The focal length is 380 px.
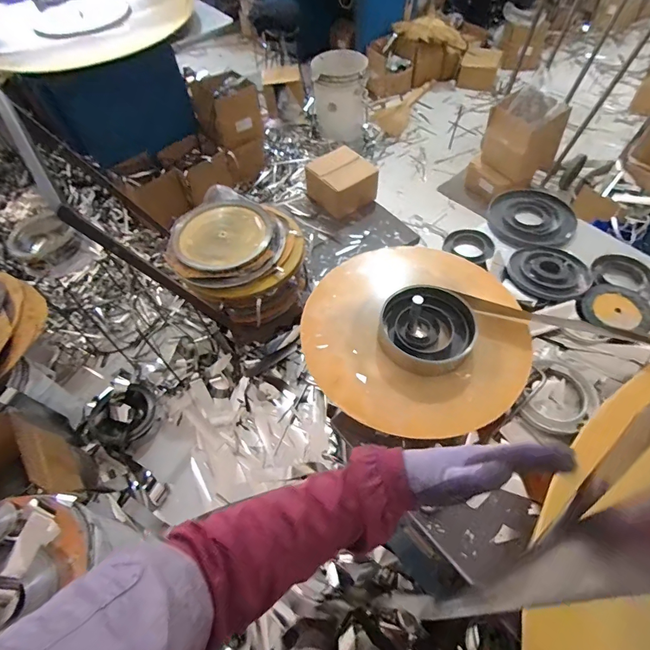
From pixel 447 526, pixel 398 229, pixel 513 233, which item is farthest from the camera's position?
pixel 398 229

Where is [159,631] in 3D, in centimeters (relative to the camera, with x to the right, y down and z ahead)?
(-10.8, 19.9, 24.8)

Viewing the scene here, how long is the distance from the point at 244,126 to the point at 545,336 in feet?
5.79

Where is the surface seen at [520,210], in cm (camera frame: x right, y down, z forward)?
(46.0, -26.9, 90.1)

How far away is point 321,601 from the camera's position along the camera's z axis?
110.2cm

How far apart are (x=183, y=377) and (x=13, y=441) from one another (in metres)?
0.55

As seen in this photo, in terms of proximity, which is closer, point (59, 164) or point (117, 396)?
point (117, 396)

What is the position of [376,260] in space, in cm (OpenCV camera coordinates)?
(10.3, -13.0, 76.6)

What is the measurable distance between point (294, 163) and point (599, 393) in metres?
2.02

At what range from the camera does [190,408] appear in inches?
57.76

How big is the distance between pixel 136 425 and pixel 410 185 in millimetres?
1757

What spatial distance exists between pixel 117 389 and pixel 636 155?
2.50m

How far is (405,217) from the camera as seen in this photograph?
2034 millimetres

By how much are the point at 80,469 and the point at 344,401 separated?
44.56 inches

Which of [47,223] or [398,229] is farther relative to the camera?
[398,229]

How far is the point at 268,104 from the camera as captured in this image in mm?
2343

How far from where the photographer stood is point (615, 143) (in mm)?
1905

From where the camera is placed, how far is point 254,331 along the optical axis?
157.0 cm

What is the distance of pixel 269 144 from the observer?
226.1cm

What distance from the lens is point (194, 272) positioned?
122.1cm

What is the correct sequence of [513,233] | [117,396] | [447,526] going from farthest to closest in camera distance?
[117,396], [513,233], [447,526]

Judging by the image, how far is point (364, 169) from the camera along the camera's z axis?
1.70 meters
